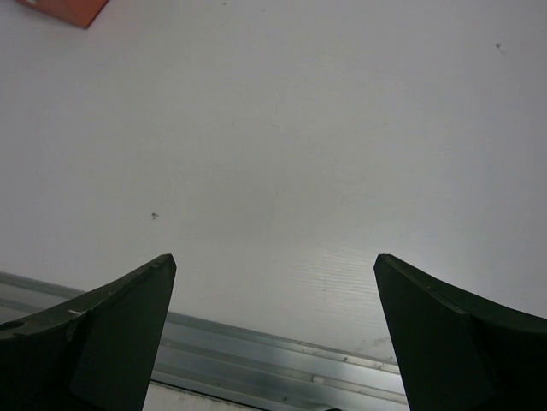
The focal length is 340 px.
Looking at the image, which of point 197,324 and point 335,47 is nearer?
point 197,324

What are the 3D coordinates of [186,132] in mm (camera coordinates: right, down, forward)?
(-132, -109, 487)

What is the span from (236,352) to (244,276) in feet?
0.290

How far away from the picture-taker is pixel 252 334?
401 millimetres

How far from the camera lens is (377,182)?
43.8cm

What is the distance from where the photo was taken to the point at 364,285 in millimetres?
403

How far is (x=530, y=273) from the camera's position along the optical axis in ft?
1.279

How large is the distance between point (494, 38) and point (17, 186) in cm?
73.7

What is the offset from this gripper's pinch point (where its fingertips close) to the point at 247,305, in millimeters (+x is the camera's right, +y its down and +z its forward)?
(-35, 95, 260)

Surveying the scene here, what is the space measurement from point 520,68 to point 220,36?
446 mm

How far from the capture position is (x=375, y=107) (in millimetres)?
472

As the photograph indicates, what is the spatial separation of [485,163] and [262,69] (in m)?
0.339

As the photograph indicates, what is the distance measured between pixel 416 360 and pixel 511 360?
0.048 meters

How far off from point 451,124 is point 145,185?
0.429m

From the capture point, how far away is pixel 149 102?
511 millimetres

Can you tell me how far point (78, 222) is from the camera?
46.4 cm

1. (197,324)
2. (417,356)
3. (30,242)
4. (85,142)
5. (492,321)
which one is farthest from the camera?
(85,142)

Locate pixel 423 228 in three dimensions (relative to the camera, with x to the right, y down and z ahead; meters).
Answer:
(0.181, 0.025, 0.415)

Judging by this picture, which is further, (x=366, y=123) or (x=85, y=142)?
(x=85, y=142)

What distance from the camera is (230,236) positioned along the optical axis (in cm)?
43.5

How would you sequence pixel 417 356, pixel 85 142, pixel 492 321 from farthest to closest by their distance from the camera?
1. pixel 85 142
2. pixel 417 356
3. pixel 492 321

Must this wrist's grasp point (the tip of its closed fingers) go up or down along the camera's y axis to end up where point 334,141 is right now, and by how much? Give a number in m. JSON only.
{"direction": "up", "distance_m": 0.114}

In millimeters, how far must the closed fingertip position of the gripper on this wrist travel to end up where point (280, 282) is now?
274

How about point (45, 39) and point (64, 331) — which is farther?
point (45, 39)

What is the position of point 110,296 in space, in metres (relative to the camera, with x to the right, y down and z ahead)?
(-0.047, 0.025, 0.095)

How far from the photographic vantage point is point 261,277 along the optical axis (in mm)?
417

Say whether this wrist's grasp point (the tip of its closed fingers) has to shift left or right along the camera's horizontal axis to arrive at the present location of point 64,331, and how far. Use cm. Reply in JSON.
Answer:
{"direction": "left", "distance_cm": 4.5}
